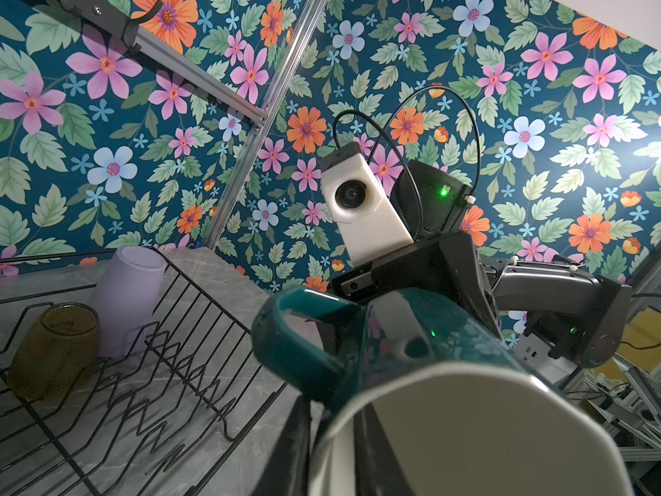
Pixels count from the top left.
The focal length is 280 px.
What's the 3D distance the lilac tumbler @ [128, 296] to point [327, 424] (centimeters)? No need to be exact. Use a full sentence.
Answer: The lilac tumbler @ [128, 296] and point [327, 424] sit about 40 cm from each other.
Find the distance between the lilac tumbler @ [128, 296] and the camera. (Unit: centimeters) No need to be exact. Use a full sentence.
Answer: From the lens, the lilac tumbler @ [128, 296] is about 37 cm away.
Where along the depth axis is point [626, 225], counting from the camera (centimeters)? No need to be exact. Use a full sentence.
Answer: The distance between the lens and point [626, 225] is 63 cm.
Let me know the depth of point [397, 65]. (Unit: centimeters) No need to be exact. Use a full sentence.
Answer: Point [397, 65] has a depth from the camera of 72 cm.
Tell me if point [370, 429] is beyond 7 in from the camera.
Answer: no
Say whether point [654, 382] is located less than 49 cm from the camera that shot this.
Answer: no
